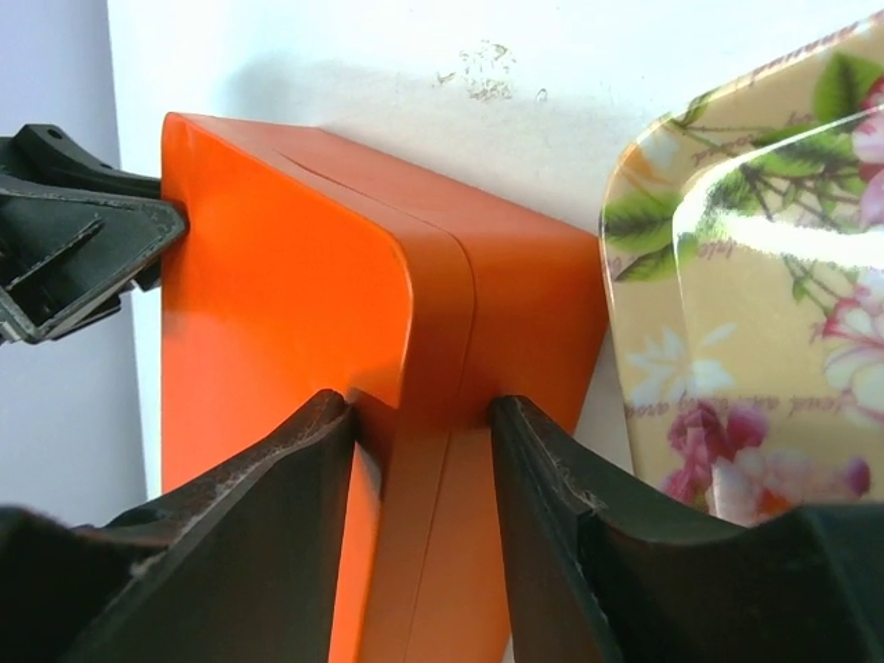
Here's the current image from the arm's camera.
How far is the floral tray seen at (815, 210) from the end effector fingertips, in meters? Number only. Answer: 0.094
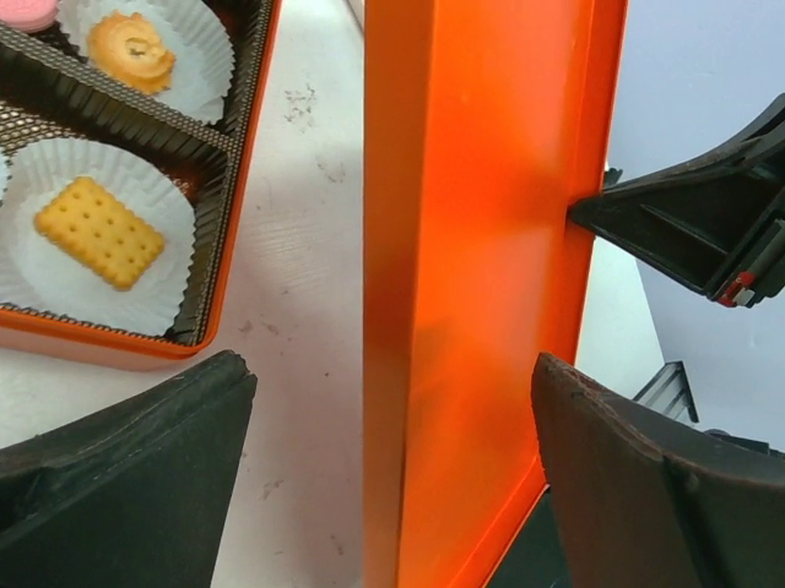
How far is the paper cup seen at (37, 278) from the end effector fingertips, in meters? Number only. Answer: 0.173
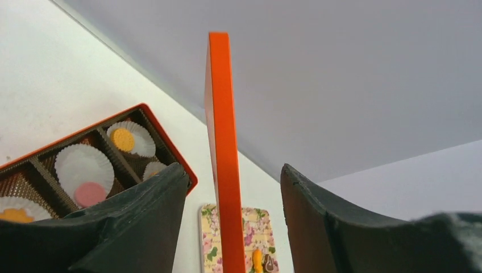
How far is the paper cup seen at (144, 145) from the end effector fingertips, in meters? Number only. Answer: 0.396
